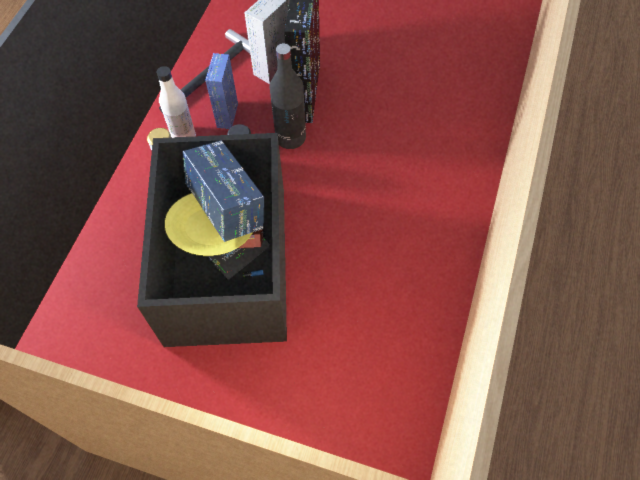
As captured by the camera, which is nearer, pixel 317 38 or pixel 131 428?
pixel 131 428

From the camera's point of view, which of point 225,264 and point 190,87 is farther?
point 190,87

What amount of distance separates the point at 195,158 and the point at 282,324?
374mm

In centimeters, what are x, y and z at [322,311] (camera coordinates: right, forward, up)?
(0.5, 143.8, -15.4)

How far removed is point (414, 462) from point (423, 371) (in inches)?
7.20

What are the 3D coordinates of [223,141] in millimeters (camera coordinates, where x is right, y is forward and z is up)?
(-201, 1390, 205)

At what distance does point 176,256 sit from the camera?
1502mm

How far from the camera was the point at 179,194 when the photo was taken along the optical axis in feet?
5.12

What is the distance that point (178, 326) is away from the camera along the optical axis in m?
1.30

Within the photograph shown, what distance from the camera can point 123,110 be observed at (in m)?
2.29

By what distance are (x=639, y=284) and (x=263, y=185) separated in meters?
1.33

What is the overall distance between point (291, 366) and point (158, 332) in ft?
0.92

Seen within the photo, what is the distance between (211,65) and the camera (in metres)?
1.54

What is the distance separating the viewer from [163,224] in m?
1.40

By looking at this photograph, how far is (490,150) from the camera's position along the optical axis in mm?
1633

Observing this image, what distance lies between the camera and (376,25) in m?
1.84

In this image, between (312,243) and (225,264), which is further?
(312,243)

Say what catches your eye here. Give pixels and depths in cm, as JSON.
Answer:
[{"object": "bottle", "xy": [287, 101], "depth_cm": 148.6}]
